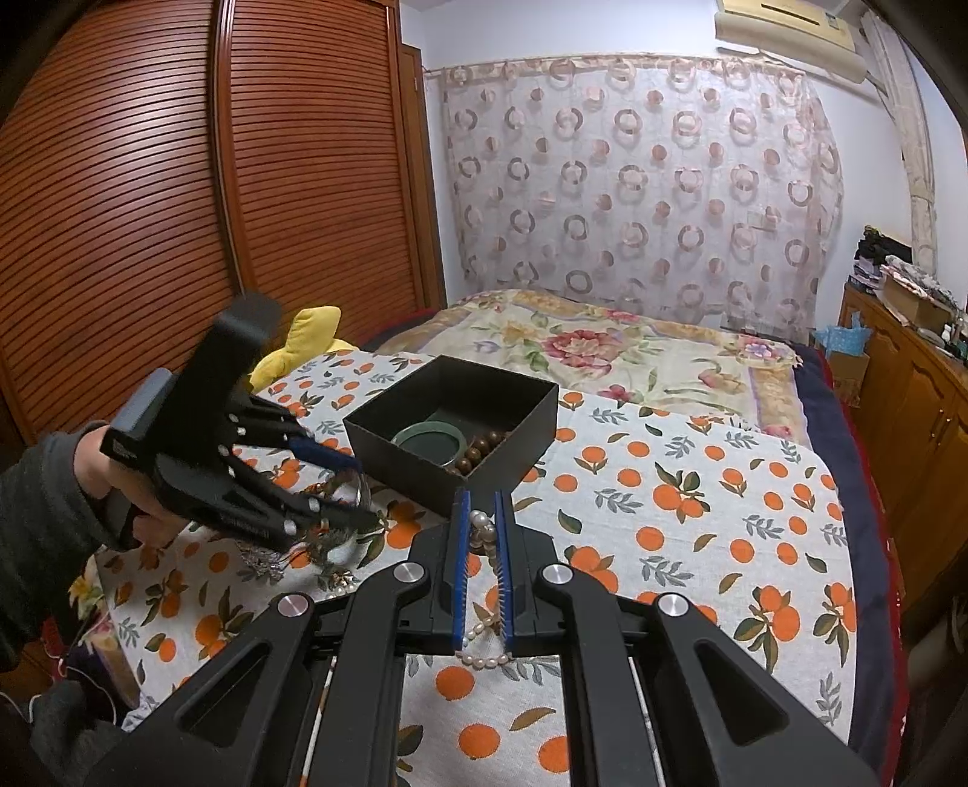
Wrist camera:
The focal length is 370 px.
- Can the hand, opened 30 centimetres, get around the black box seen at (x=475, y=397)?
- yes
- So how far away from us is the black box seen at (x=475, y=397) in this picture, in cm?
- 35.7 centimetres
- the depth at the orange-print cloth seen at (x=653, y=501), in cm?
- 26.0 centimetres
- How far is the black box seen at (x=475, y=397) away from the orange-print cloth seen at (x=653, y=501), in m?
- 0.188 metres
